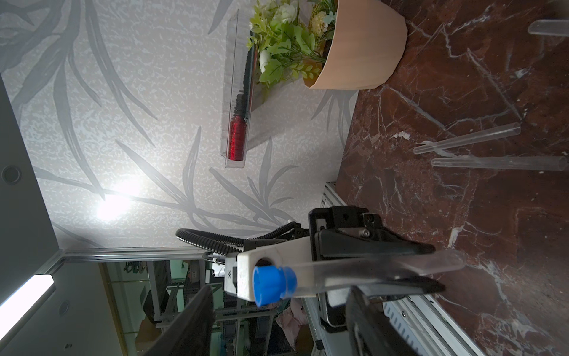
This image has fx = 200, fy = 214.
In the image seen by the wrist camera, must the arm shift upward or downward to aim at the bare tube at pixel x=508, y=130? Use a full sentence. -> As shown by the wrist cam, the gripper reaches the bare tube at pixel x=508, y=130 in aim by moving up.
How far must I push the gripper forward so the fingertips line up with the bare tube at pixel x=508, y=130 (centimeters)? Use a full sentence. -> The remaining forward travel before the fingers are even with the bare tube at pixel x=508, y=130 is 20.5 centimeters.
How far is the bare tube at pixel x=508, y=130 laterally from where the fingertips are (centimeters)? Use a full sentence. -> The sideways correction needed to align the end effector with the bare tube at pixel x=508, y=130 is 30.5 centimeters to the right.
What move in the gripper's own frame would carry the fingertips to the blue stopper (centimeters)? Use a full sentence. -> The three-part move needed to put the fingertips on the blue stopper is 0.3 centimeters to the left, 0.4 centimeters up and 0.4 centimeters forward.
